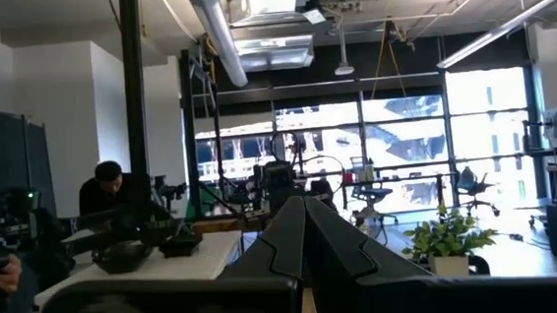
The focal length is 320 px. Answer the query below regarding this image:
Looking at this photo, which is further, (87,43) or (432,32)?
(432,32)

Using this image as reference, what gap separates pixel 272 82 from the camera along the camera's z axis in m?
5.204

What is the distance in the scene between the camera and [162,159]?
445.3 centimetres

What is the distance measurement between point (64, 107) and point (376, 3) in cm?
397.9

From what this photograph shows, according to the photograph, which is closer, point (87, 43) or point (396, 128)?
point (87, 43)

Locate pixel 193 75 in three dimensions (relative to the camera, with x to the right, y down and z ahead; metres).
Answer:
(-0.611, -0.583, 2.304)

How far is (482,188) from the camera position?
4.793 metres

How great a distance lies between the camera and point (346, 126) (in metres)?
5.078

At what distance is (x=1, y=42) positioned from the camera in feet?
12.582

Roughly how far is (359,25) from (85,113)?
12.259ft

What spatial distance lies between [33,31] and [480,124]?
628.1 centimetres

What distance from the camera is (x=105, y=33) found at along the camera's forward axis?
13.338ft

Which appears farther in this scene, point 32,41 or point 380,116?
point 380,116

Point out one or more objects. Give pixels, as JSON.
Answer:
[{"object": "person", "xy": [108, 197]}]

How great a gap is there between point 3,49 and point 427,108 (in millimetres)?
5818

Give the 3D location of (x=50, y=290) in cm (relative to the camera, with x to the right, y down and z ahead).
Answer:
(-31.0, 18.3, 43.1)

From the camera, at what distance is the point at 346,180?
468.6 centimetres

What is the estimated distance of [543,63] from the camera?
15.224 ft
